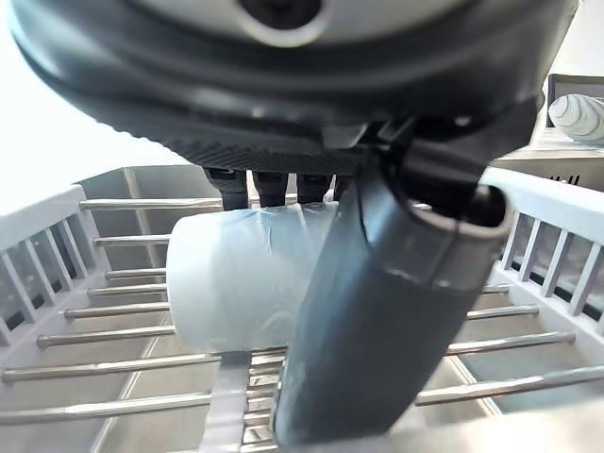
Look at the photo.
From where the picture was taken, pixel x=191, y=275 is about 9.8 centimeters away.
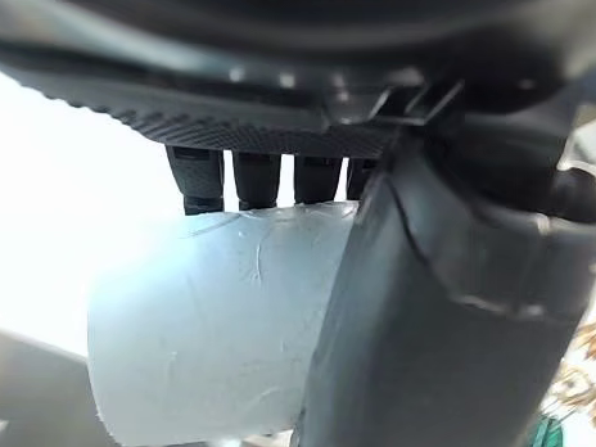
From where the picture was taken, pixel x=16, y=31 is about 5.1 centimeters away.
